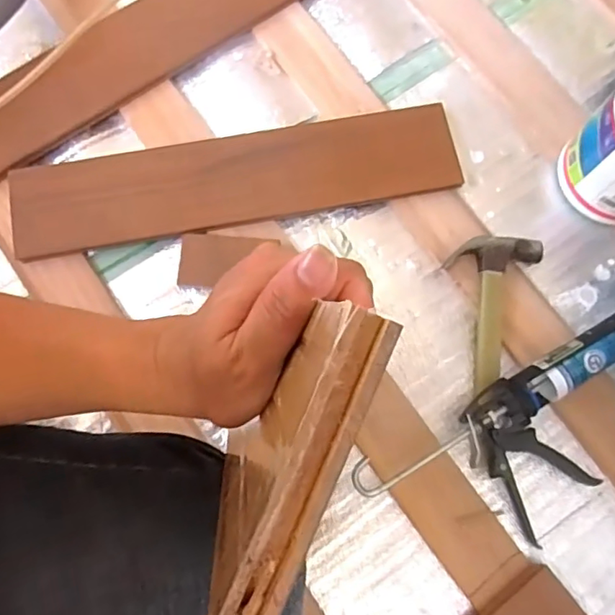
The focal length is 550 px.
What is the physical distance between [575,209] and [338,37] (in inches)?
16.93

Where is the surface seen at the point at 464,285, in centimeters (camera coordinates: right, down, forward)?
(20.8, -2.9, 73.3)

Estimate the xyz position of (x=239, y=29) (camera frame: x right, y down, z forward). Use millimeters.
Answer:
(-104, -425, 847)

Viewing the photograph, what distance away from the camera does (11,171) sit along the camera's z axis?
0.731 metres

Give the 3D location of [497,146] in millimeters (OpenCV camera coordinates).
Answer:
(270, -228, 785)

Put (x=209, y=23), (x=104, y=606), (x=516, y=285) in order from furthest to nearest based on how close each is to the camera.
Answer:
(x=209, y=23) > (x=516, y=285) > (x=104, y=606)

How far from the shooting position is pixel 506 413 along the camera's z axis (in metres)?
0.663

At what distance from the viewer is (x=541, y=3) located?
2.860 feet

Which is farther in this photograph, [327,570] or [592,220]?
[592,220]

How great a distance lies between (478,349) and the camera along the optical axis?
0.716m

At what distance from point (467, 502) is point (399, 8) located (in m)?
0.714

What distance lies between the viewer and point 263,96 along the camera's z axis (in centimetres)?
78.5

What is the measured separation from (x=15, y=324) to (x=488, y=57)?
78.0 cm

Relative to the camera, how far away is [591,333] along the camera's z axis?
26.80 inches

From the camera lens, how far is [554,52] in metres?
0.845

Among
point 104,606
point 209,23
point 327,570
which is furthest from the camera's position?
point 209,23

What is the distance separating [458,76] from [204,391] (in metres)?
0.717

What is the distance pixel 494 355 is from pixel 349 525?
0.915 ft

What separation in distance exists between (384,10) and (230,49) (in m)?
0.242

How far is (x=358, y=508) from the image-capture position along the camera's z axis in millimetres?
662

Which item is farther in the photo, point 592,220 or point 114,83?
point 114,83

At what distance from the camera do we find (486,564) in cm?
65.0

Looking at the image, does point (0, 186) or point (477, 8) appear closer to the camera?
point (0, 186)
